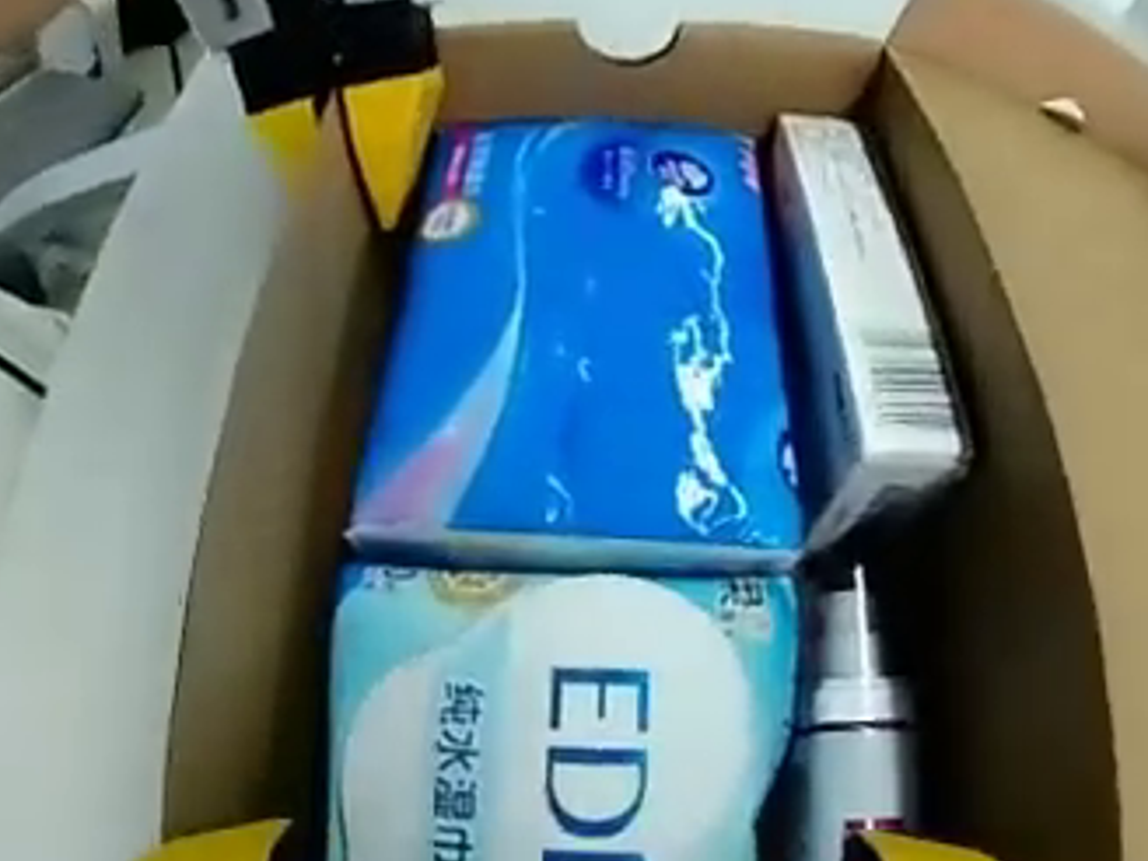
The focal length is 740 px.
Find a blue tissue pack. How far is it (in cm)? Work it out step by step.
Pixel: (596, 337)
Endpoints: (392, 339), (784, 350)
Size in the image = sqrt((784 - 392)^2 + (350 - 339)^2) = 392 px
Physical size: about 9.3 cm
Depth = focal length * physical size / size in the image = 740 * 9.3 / 392 = 17.6 cm
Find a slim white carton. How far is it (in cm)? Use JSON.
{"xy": [869, 337], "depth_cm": 15.4}
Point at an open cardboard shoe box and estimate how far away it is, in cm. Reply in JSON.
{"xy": [1121, 495], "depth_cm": 11.3}
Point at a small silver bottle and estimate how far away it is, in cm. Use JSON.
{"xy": [848, 740], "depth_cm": 15.2}
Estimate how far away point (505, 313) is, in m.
0.166
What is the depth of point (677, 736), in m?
0.122
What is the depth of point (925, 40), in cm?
16.5
